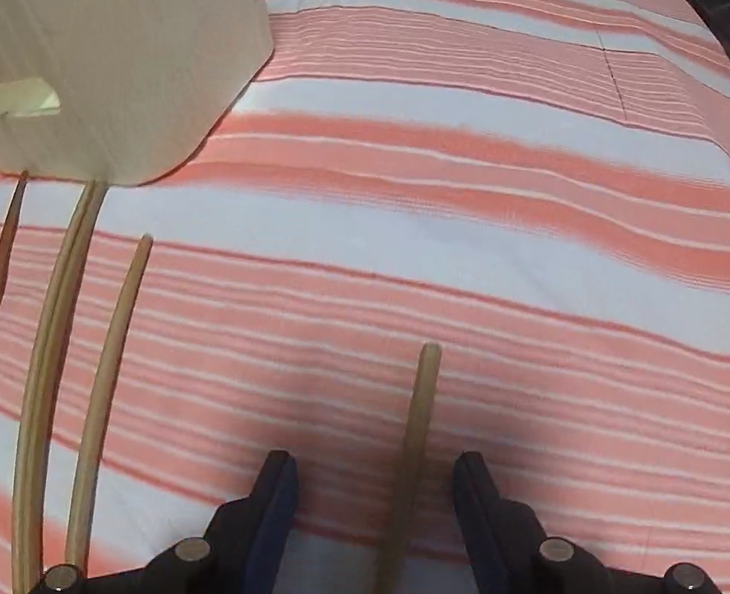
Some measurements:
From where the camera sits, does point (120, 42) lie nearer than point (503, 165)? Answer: yes
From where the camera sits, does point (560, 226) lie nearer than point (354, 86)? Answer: yes
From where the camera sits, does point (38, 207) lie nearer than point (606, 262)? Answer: no
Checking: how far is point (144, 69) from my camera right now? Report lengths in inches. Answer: 5.6 in
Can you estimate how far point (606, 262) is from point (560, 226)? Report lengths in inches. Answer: 0.8 in
